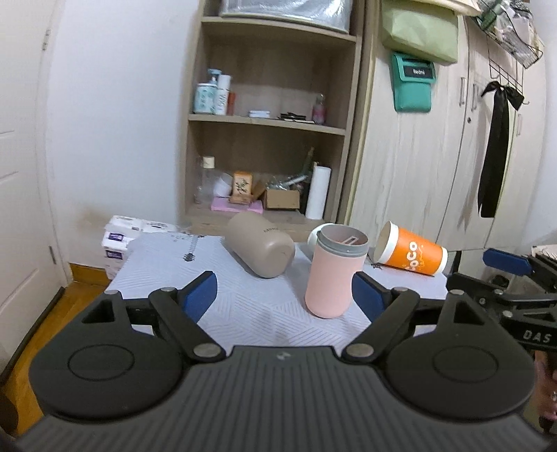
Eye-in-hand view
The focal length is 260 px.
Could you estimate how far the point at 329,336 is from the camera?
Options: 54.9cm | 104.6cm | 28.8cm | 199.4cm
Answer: 28.8cm
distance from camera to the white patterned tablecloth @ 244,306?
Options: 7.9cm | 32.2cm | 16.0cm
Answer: 32.2cm
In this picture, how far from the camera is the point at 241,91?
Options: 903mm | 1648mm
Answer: 903mm
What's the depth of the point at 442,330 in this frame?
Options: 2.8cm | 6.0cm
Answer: 6.0cm
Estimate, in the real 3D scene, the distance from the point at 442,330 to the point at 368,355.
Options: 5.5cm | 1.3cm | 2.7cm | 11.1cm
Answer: 2.7cm
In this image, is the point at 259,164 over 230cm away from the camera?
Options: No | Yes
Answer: No
